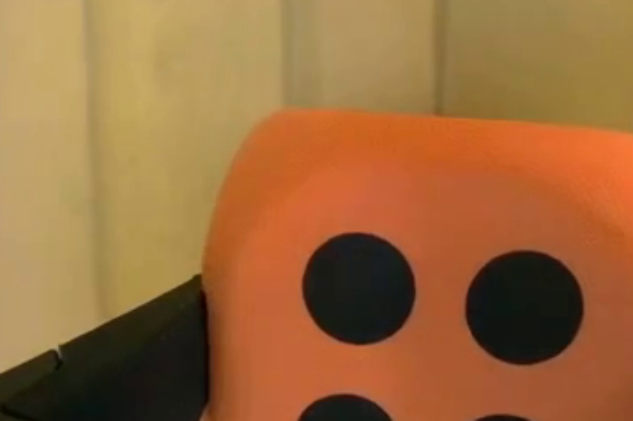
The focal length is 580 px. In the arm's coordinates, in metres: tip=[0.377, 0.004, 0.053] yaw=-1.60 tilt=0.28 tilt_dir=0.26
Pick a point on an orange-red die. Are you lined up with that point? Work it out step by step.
Orange-red die: pixel (451, 260)
Spot straight below the gripper: (446, 308)
Gap right in the picture ≈ 0.001 m
Gap up in the picture ≈ 0.013 m
Picture right, in the arm's axes = (cos(yaw), sin(yaw)) = (cos(-1.60), sin(-1.60)) = (-0.029, -1.000)
Picture up, in the arm's axes = (-sin(yaw), cos(yaw)) = (1.000, -0.029)
Move = gap right × picture right + gap up × picture up = 0.001 × (-0.029, -1.000) + 0.013 × (1.000, -0.029) = (0.013, -0.001) m
Goal = tip + move = (0.377, 0.004) + (0.013, -0.001) = (0.390, 0.003) m
Length of the move = √(0.013² + (-0.001)²) = 0.013 m
Lined up (within 0.02 m)? 0.013 < 0.02, so yes
